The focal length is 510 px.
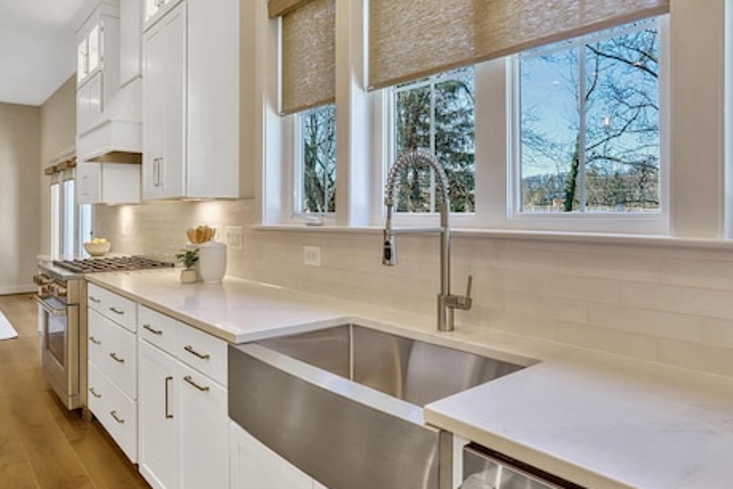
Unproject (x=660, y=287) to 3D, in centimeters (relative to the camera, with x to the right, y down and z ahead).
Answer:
(68, 10, 122)

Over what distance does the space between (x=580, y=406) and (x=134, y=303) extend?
1.96 meters

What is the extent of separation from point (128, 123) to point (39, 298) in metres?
1.44

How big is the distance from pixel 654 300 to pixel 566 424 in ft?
1.73

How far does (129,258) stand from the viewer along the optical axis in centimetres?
375

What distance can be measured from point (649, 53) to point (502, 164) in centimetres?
48

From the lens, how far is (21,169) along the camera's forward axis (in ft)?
25.6

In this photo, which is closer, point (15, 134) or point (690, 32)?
point (690, 32)

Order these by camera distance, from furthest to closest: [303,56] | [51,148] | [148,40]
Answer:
1. [51,148]
2. [148,40]
3. [303,56]

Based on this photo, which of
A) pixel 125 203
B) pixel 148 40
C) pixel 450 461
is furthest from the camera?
pixel 125 203

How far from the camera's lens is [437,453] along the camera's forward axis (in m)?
0.92

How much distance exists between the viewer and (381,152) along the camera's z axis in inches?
83.3

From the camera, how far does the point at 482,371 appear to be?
1402 millimetres

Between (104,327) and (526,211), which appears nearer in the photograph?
(526,211)

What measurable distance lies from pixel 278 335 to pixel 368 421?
2.07 feet

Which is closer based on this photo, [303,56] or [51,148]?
[303,56]

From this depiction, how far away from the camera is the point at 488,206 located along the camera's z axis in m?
1.69

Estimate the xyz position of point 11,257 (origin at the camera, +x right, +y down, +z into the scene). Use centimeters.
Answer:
(-553, 20, 776)

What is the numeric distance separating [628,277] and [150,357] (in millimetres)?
1788

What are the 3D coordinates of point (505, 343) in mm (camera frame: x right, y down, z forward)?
(385, 275, 1431)

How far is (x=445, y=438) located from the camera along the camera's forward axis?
92 centimetres

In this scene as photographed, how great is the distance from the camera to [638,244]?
4.04 feet

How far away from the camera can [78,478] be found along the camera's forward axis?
7.81 ft
